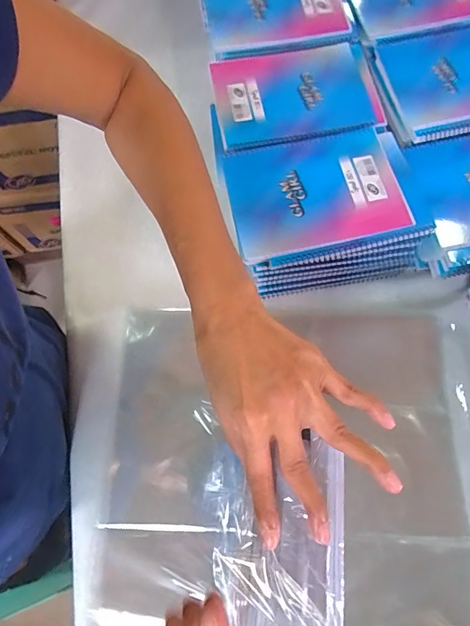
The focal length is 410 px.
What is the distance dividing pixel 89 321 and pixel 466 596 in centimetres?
51.8

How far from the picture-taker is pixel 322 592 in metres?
0.257

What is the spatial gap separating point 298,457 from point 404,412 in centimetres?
27.1

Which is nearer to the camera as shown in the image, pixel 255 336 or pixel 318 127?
pixel 255 336

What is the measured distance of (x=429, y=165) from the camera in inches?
20.36

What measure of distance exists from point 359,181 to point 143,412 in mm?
380

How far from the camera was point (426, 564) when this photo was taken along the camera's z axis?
432mm

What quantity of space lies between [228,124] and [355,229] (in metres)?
0.224

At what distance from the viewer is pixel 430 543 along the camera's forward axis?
43.9cm

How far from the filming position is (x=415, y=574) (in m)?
0.429

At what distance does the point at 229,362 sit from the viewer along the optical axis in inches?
10.60

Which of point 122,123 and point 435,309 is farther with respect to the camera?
point 435,309

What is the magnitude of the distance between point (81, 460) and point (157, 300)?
8.23 inches

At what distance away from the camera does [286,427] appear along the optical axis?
0.866 feet

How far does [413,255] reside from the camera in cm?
50.4

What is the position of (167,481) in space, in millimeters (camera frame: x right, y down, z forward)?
(-78, 193, 472)

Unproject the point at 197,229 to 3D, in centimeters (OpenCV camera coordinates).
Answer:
(-2.7, -6.0, 29.8)

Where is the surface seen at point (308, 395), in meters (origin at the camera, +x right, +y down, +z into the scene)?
(0.048, 0.054, 0.269)

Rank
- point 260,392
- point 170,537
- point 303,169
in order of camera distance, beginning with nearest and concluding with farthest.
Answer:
1. point 260,392
2. point 170,537
3. point 303,169

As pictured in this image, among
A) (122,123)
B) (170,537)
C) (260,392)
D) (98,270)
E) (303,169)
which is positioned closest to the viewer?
(260,392)

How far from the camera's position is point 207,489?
466 mm

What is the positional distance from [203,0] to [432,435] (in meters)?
0.719

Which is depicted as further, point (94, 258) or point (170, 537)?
point (94, 258)
